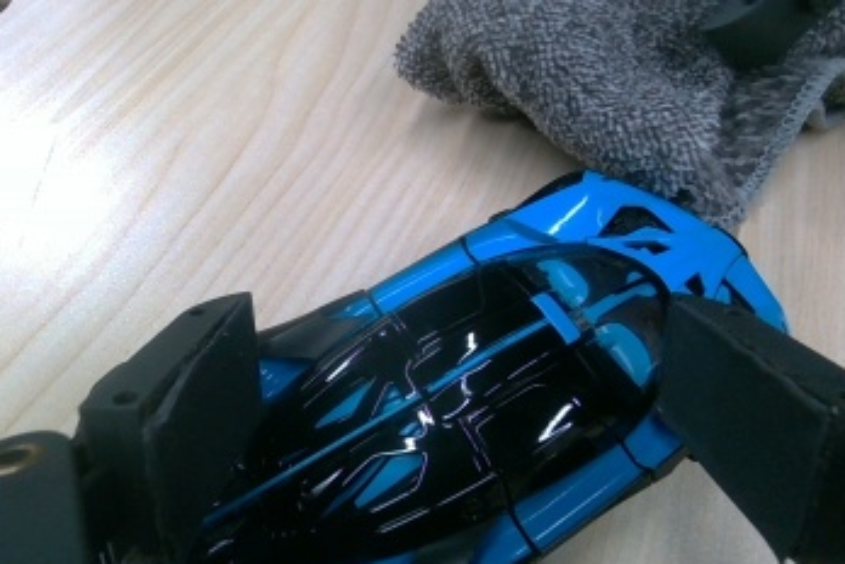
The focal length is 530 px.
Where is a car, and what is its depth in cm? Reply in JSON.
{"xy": [460, 431], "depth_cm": 8.3}
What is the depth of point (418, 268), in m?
0.104
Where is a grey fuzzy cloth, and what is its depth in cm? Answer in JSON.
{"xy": [605, 66], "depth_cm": 14.3}
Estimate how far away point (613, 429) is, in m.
0.086
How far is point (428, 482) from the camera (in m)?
0.080
